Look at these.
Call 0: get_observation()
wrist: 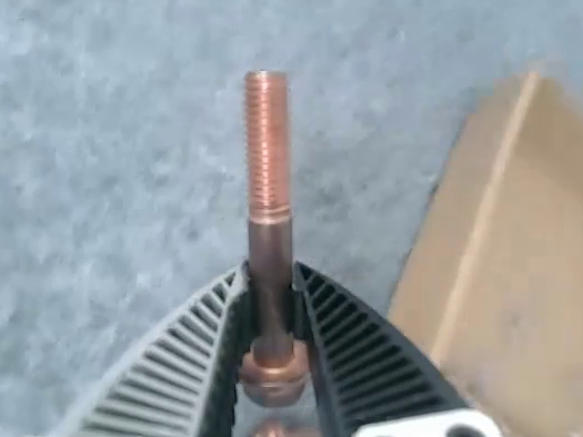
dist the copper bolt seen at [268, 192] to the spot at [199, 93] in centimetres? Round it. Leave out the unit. 11
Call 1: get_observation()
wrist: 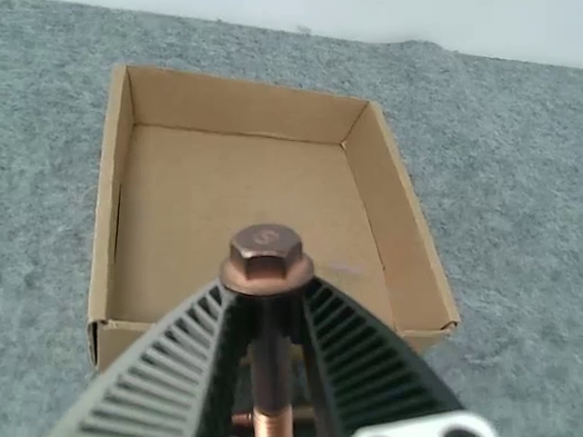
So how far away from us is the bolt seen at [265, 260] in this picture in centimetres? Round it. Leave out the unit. 10
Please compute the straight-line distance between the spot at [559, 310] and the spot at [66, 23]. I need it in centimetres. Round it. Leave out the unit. 38
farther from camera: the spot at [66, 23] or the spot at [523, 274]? spot at [66, 23]
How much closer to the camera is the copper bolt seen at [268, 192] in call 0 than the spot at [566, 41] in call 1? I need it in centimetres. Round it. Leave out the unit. 41
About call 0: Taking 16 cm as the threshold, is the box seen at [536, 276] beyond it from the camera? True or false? True.
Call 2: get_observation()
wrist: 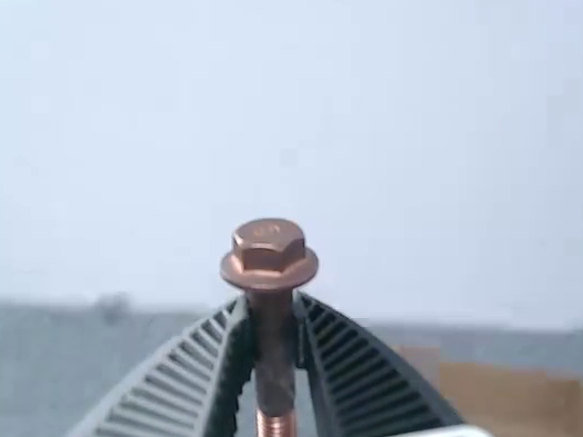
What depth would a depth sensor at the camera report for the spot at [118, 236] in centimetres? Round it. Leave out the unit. 50
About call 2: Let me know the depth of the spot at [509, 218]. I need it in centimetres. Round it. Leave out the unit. 48
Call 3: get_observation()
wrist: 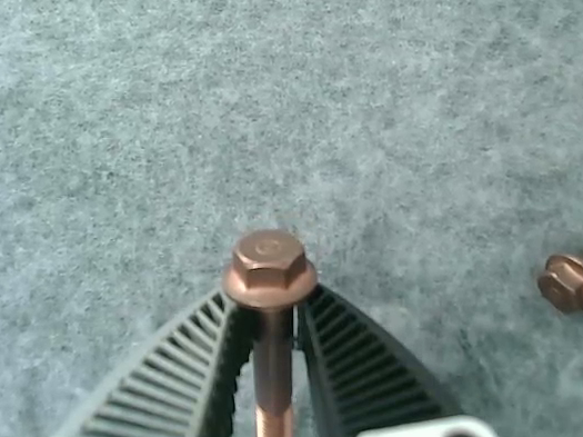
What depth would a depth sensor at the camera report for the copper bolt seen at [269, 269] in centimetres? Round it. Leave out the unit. 11
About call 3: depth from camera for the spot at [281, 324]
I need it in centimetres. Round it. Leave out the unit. 11
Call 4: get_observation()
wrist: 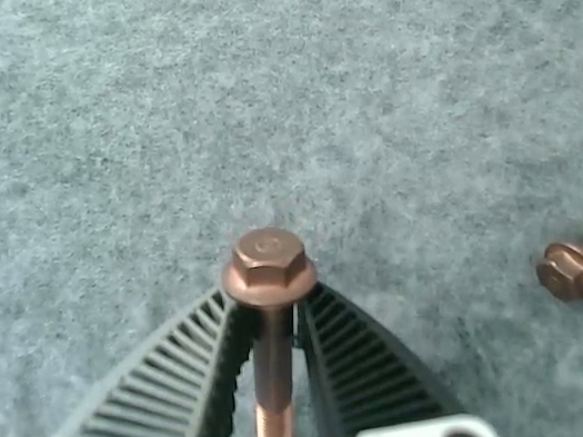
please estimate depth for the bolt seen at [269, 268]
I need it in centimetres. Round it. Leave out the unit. 11
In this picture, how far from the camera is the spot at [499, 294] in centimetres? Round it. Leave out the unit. 15
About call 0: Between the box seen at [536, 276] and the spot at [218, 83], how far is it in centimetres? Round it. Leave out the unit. 17
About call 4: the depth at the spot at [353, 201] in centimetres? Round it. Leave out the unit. 17
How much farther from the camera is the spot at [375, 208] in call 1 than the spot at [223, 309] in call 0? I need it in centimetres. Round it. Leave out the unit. 19
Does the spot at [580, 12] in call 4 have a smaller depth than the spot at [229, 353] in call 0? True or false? False.
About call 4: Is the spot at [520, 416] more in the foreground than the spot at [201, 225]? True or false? True.
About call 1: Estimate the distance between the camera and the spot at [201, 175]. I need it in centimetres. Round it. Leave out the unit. 30
